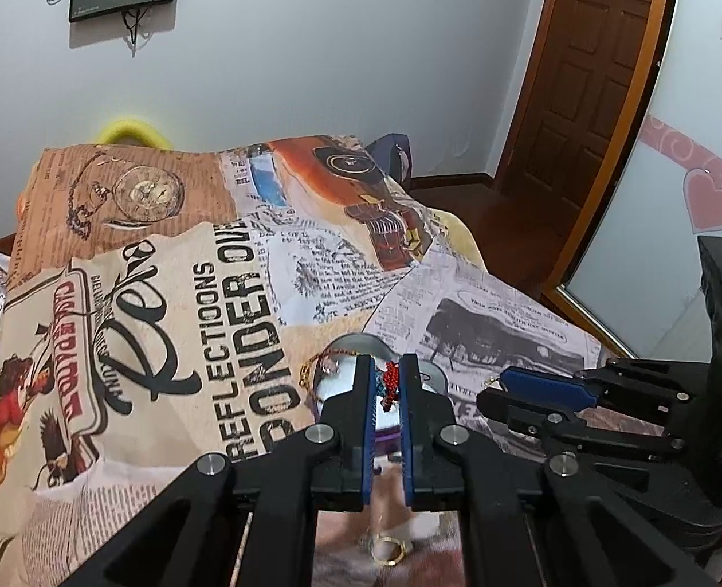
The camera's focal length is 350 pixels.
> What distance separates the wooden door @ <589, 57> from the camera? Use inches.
48.8 inches
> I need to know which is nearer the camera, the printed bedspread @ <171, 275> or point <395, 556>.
point <395, 556>
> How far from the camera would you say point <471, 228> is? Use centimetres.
175.7 centimetres
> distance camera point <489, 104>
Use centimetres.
179.7 centimetres
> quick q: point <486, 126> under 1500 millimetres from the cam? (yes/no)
no
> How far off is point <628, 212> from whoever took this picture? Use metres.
0.911 metres
